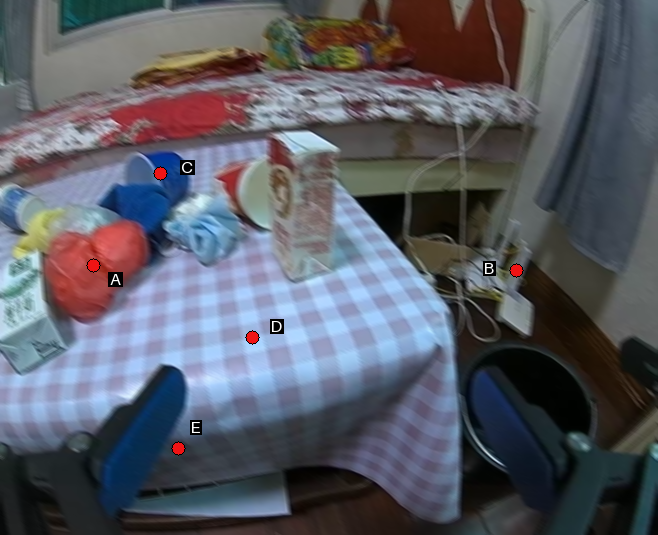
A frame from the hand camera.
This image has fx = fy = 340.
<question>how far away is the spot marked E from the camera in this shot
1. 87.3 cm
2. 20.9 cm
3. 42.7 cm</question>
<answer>2</answer>
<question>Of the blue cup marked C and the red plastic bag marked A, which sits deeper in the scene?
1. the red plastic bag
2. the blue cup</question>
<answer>2</answer>
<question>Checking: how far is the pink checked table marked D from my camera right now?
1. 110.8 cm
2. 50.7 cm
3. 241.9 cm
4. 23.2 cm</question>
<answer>4</answer>
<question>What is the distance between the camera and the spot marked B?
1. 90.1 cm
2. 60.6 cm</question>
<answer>1</answer>
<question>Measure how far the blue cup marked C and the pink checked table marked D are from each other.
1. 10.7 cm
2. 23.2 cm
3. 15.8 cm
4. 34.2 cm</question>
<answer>2</answer>
